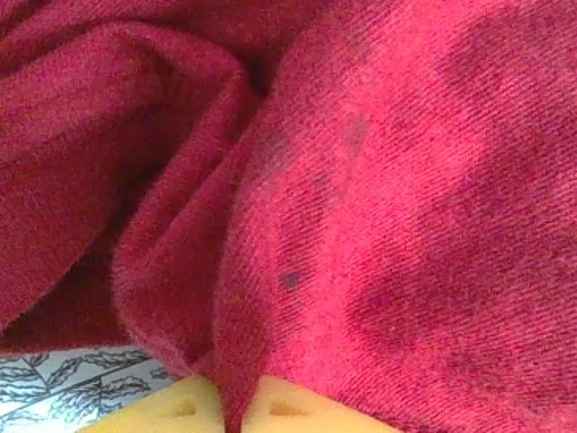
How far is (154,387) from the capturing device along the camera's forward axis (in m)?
0.13

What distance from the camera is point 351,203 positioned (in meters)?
0.10

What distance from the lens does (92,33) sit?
94 mm

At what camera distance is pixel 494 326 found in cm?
10.6

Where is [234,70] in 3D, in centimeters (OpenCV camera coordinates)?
(-0.9, -2.4, 9.8)

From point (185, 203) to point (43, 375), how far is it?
0.165 feet

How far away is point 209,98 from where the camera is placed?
99 millimetres

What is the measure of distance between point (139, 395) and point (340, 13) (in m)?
0.09

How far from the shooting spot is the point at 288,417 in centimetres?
7.9

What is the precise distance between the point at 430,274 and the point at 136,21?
0.209 feet

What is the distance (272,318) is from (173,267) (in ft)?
0.06

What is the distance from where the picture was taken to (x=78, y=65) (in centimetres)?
9.4

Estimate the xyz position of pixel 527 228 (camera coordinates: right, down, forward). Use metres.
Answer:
(0.038, 0.002, 0.103)

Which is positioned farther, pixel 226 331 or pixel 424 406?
pixel 424 406

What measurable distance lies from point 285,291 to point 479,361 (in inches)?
1.55

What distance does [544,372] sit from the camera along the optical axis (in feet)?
0.36

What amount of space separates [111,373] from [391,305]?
0.190 feet

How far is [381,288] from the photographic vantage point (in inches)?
4.12

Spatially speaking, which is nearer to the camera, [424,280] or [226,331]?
[226,331]

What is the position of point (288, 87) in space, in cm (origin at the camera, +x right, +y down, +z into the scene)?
(0.0, -1.8, 8.8)
